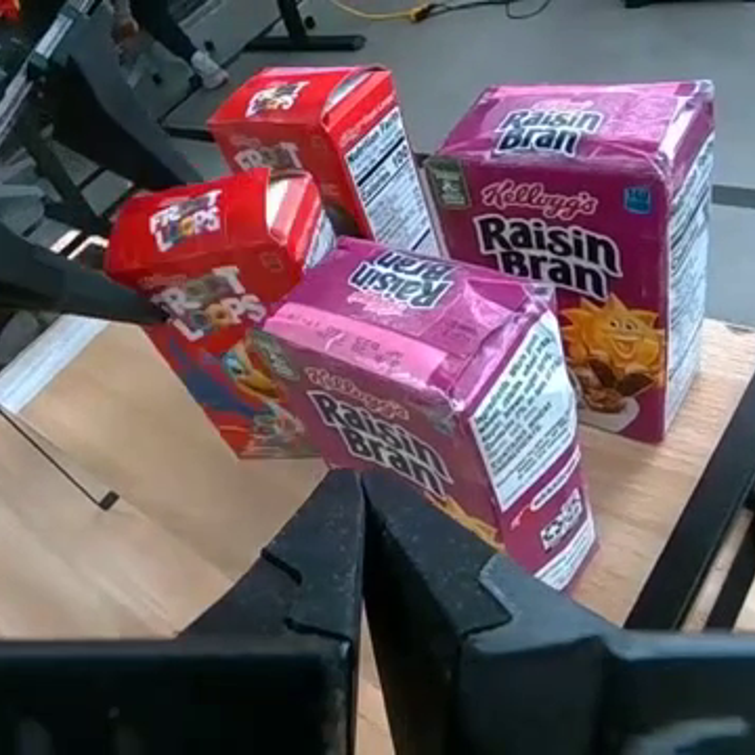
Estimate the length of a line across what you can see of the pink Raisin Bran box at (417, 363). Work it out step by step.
Physical size ≈ 8.8 cm
Edges: (290, 293), (580, 454)
Size in pixels = sqrt((580 - 290)^2 + (454 - 293)^2) = 332 px
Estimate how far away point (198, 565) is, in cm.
47.7
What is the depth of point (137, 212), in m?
0.25
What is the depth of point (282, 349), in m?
0.19
